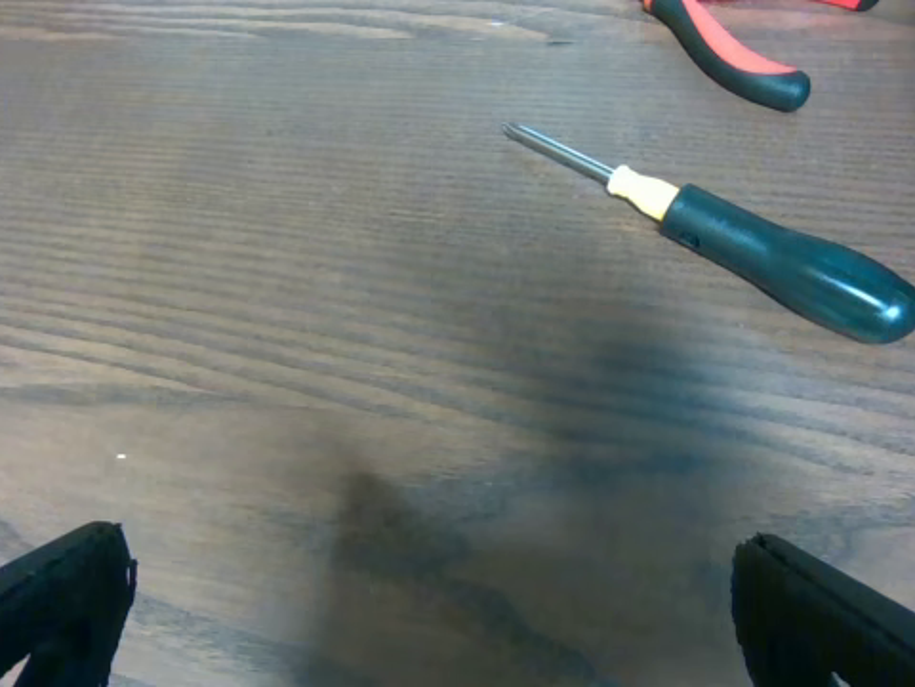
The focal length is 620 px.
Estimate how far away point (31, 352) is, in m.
0.225
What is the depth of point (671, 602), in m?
0.160
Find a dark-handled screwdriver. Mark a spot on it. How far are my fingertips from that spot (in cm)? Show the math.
Where the fingertips would meet: at (429, 564), depth ≈ 9.5 cm
Dark-handled screwdriver: at (814, 275), depth ≈ 18.1 cm
Forward = object depth − fingertip depth = 18.1 − 9.5 = 8.6 cm
Right of the fingertips ≈ 11.2 cm
Down from the fingertips ≈ -5.4 cm
Distance = √(forward² + right² + down²) = √(8.6² + 11.2² + (-5.4)²) = 15.1 cm
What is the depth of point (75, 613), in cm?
8.2
